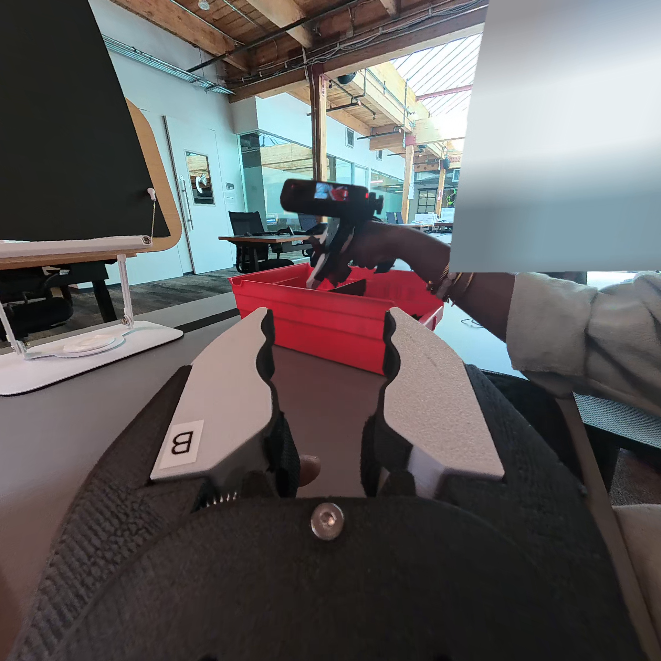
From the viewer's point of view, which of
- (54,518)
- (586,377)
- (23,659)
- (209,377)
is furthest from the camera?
(586,377)

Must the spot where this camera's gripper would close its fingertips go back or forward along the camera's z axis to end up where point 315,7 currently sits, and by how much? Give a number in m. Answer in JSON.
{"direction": "forward", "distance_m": 3.407}

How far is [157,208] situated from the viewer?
0.461 meters

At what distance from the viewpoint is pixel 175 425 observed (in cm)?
7.1

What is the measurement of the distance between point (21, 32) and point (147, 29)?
5329 mm

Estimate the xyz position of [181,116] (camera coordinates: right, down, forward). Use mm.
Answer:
(-2348, -3369, 4374)

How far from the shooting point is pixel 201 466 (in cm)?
6.2

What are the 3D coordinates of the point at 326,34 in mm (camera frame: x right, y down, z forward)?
(-55, -4127, 3873)

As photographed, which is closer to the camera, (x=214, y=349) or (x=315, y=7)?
(x=214, y=349)

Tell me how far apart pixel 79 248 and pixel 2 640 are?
0.393 m

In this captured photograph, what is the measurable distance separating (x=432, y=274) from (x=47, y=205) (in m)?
0.498

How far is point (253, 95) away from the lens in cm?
475.1

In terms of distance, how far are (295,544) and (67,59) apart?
0.634 m

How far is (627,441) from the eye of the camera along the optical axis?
1.081 ft

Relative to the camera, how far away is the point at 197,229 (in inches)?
194.41

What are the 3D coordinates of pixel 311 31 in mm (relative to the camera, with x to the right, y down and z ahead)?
(-268, -4119, 3820)

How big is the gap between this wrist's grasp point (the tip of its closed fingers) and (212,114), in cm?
630.4

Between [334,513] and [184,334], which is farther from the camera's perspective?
[184,334]

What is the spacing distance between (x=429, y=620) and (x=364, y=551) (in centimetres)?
1.2

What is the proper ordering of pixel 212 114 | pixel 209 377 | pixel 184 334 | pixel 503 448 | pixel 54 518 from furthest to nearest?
pixel 212 114
pixel 184 334
pixel 54 518
pixel 209 377
pixel 503 448

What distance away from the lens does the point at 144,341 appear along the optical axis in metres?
0.455

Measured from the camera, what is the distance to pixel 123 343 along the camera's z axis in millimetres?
447

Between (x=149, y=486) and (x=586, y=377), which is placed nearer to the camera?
(x=149, y=486)

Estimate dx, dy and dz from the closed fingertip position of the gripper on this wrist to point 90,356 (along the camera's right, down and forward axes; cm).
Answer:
(-35.1, 4.8, 26.2)

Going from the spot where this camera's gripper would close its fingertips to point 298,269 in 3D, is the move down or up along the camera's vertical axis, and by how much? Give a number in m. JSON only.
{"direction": "up", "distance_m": 0.118}

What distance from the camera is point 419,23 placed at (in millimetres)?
3314

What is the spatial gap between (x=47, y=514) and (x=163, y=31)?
598.3 centimetres
